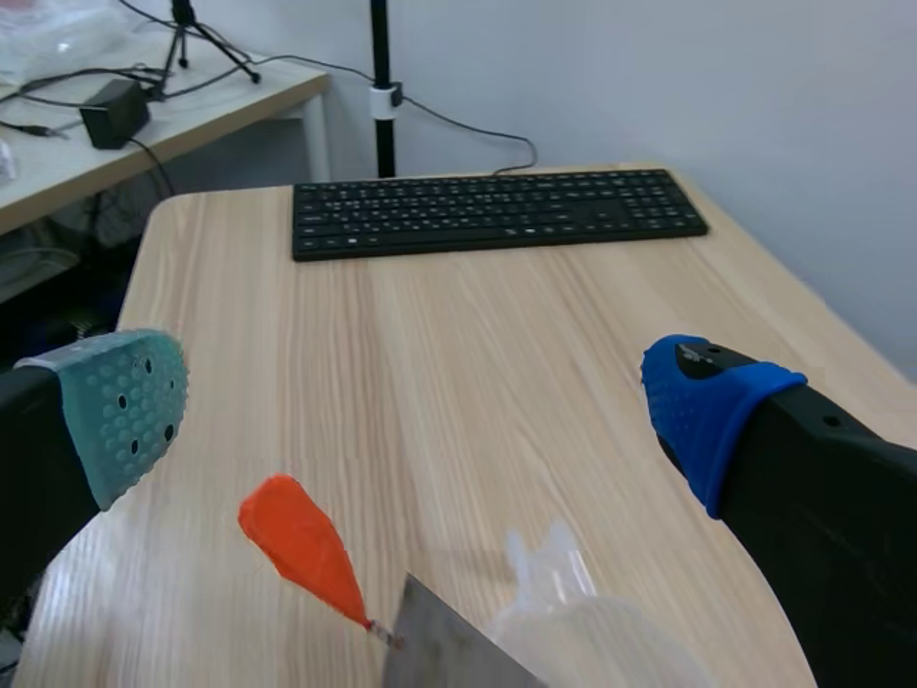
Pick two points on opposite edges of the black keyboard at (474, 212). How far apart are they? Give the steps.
True span ≈ 40.9 cm
Edge pixels: (292, 223), (690, 201)
Apparent span = sqrt((690 - 292)^2 + (223 - 201)^2) = 399 px
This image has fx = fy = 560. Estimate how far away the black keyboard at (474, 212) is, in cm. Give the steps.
Distance from the camera = focal length * true span / apparent span = 560 * 40.9 / 399 = 57.4 cm
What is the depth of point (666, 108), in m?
0.654
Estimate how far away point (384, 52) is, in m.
0.590
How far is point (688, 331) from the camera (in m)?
0.462
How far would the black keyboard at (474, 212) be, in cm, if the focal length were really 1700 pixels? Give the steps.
Distance from the camera = focal length * true span / apparent span = 1700 * 40.9 / 399 = 174.3 cm
